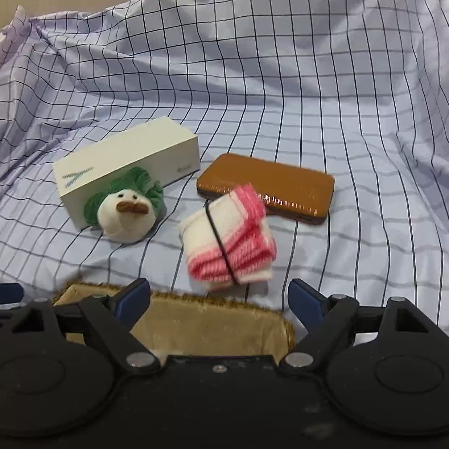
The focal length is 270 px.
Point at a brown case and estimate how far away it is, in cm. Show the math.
Pixel: (265, 184)
Opposite edges: (203, 171), (331, 201)
Size in pixels = sqrt((331 - 203)^2 + (201 - 171)^2) = 131 px
Real size: about 15.6 cm
Depth = focal length * real size / size in pixels = 270 * 15.6 / 131 = 32.2 cm
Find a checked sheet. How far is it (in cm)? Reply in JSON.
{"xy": [287, 86], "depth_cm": 45.1}
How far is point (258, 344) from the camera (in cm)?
22.6
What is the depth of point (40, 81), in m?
0.428
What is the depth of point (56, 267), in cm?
26.6
